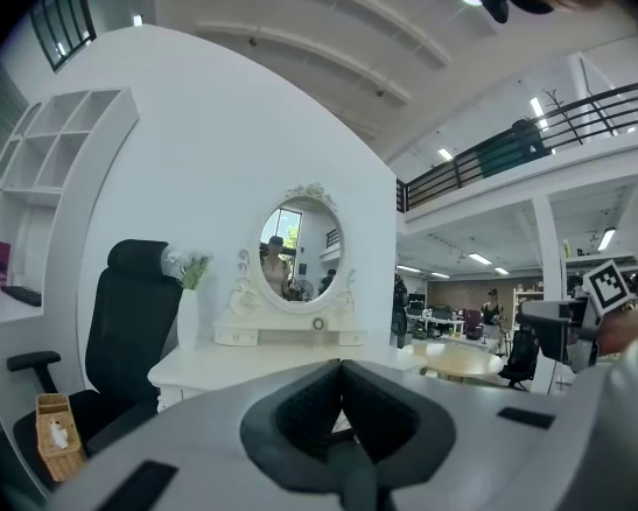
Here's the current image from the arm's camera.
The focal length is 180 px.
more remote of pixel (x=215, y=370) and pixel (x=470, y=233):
Pixel (x=470, y=233).
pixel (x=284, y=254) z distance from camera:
0.9 metres.
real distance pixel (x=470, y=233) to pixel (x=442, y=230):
0.9 metres.
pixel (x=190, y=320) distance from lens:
0.5 metres.
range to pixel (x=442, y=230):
3.2 metres.
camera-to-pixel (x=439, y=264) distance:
4.8 metres.
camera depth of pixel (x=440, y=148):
3.6 metres.
